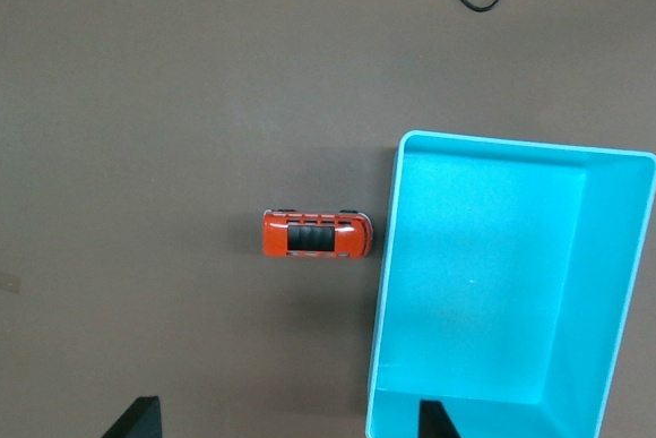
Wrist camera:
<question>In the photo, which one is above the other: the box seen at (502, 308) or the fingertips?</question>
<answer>the box seen at (502, 308)</answer>
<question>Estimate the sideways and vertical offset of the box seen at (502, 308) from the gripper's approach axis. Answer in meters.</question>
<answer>0.230 to the right; 0.050 down</answer>
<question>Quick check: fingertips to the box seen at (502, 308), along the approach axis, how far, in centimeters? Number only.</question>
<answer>35.5</answer>
